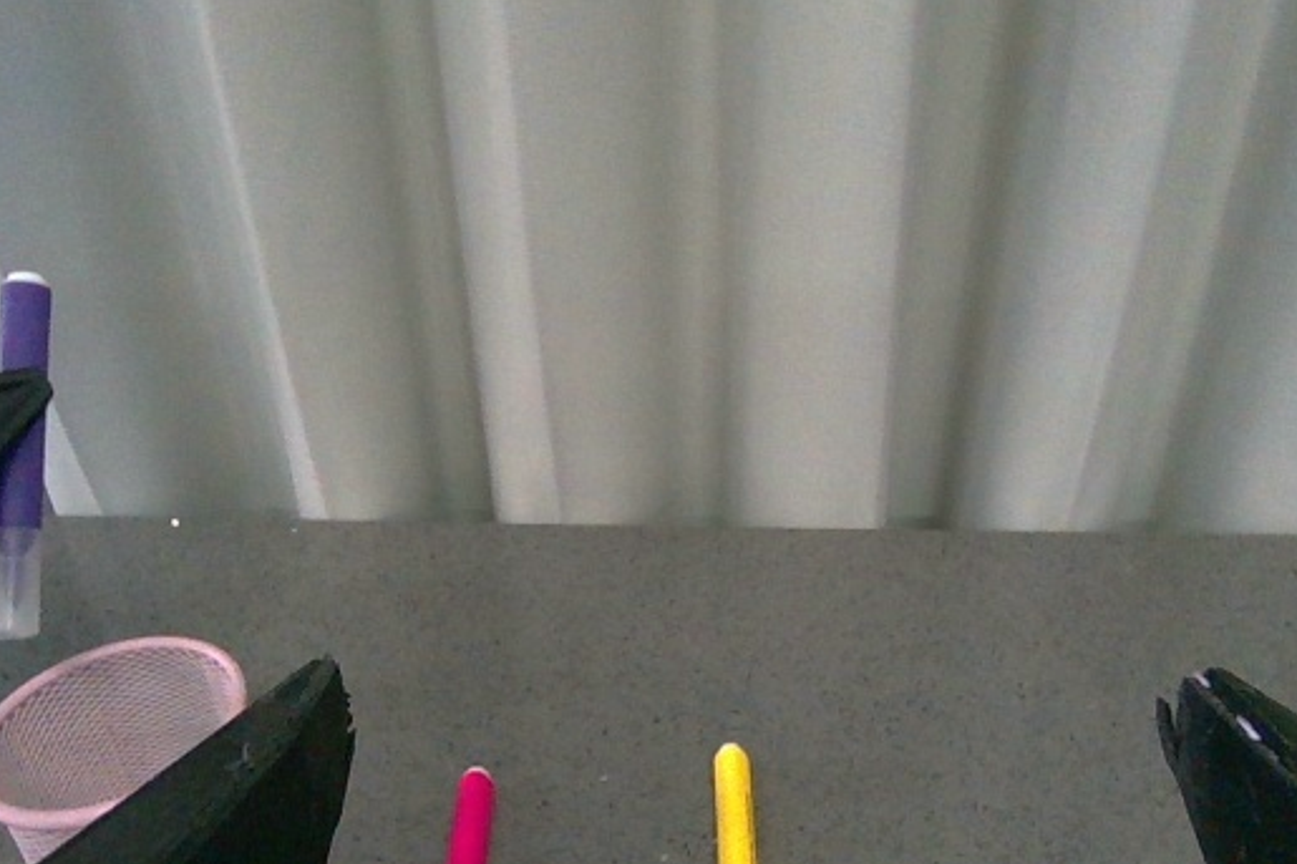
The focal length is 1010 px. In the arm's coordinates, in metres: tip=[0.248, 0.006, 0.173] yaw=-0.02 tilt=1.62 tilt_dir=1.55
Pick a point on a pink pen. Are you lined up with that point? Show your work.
Pink pen: pixel (474, 799)
Going straight down, the gripper lands: below the image
Offset right in the image: about -0.101 m
Offset up in the image: about 0.250 m
Image right, in the arm's axes = (cos(yaw), sin(yaw)) = (cos(-0.02), sin(-0.02)) = (1.000, -0.020)
Image up, in the arm's axes = (-sin(yaw), cos(yaw)) = (0.020, 1.000)
Move = offset right * image right + offset up * image up = -0.101 * (1.000, -0.020) + 0.250 * (0.020, 1.000) = (-0.096, 0.252) m
New position = tip + move = (0.248, 0.006) + (-0.096, 0.252) = (0.152, 0.258) m
Distance to move = sqrt((-0.096)^2 + 0.252^2) = 0.270 m
Lined up (within 0.02 m)? 0.270 >= 0.02, so no
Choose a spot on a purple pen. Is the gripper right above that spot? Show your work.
Purple pen: pixel (26, 295)
Going straight down, the gripper lands: below the image
Offset right in the image: about -0.202 m
Offset up in the image: about 0.211 m
Image right, in the arm's axes = (cos(yaw), sin(yaw)) = (cos(-0.02), sin(-0.02)) = (1.000, -0.020)
Image up, in the arm's axes = (-sin(yaw), cos(yaw)) = (0.020, 1.000)
Move = offset right * image right + offset up * image up = -0.202 * (1.000, -0.020) + 0.211 * (0.020, 1.000) = (-0.198, 0.215) m
New position = tip + move = (0.248, 0.006) + (-0.198, 0.215) = (0.050, 0.221) m
Distance to move = sqrt((-0.198)^2 + 0.215^2) = 0.292 m
Lined up (within 0.02 m)? 0.292 >= 0.02, so no
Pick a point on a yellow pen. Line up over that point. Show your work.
Yellow pen: pixel (731, 767)
Going straight down, the gripper lands: below the image
Offset right in the image: about 0.014 m
Offset up in the image: about 0.262 m
Image right, in the arm's axes = (cos(yaw), sin(yaw)) = (cos(-0.02), sin(-0.02)) = (1.000, -0.020)
Image up, in the arm's axes = (-sin(yaw), cos(yaw)) = (0.020, 1.000)
Move = offset right * image right + offset up * image up = 0.014 * (1.000, -0.020) + 0.262 * (0.020, 1.000) = (0.019, 0.262) m
New position = tip + move = (0.248, 0.006) + (0.019, 0.262) = (0.267, 0.268) m
Distance to move = sqrt(0.019^2 + 0.262^2) = 0.263 m
Already lined up (within 0.02 m)? 0.263 >= 0.02, so no
